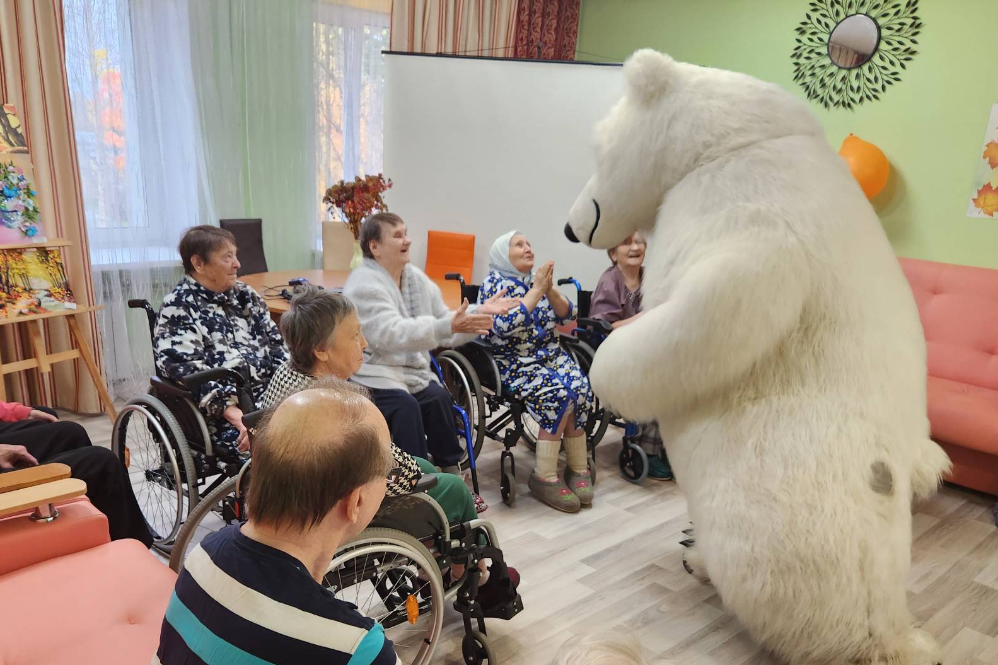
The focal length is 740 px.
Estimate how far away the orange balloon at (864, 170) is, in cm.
371.5
